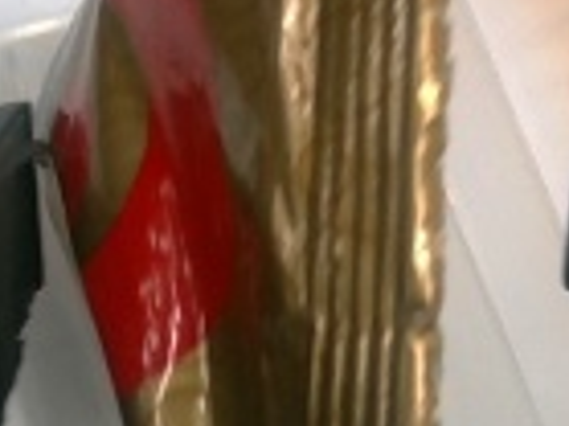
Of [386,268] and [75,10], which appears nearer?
[386,268]

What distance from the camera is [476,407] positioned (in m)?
0.271

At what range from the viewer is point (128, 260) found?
72 mm

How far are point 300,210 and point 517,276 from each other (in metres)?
0.229

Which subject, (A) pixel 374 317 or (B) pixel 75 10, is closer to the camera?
(A) pixel 374 317

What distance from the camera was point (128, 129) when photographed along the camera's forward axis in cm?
7.3

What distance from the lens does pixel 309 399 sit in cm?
6.4

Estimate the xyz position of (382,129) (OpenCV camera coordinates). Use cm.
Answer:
(0.6, -0.6, 5.8)

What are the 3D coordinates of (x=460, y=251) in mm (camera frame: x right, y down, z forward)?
(53, 11, 276)

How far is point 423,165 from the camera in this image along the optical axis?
0.058 m

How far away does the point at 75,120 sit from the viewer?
0.067 m

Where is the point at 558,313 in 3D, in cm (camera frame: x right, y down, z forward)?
(8.2, 2.9, 27.9)

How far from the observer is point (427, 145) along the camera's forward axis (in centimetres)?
5.8

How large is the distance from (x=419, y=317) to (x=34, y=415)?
18.4 centimetres

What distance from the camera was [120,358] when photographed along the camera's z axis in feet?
0.237

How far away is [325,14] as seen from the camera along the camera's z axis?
0.059 m
